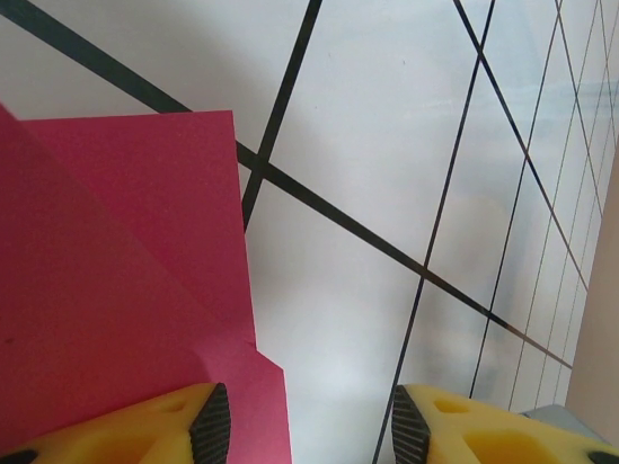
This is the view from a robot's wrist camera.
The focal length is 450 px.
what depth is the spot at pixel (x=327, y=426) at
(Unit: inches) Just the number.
5.4
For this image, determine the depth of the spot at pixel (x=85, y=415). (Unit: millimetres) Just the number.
73
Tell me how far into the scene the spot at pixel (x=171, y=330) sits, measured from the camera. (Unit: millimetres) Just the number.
85
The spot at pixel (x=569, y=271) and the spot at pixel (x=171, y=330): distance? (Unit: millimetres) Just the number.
464
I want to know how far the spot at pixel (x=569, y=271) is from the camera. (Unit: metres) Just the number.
0.448
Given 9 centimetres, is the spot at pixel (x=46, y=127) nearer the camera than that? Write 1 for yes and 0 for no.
1
